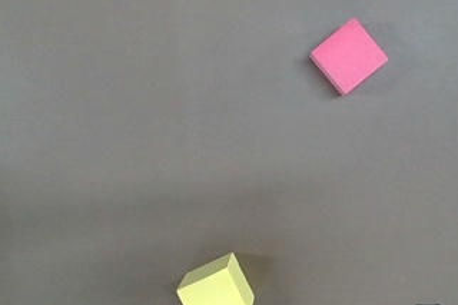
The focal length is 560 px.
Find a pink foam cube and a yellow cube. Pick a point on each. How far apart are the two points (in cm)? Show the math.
Pink foam cube: pixel (349, 56), depth ≈ 58.9 cm
Yellow cube: pixel (216, 292), depth ≈ 59.9 cm
Gap across the image ≈ 29.2 cm
Depth gap = 59.9 − 58.9 = 1.0 cm
Total distance = √(gap across the image² + depth gap²) = √(29.2² + 1.0²) = 29.2 cm
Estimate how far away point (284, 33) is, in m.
0.648
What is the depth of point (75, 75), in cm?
65.7
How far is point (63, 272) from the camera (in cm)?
66.5
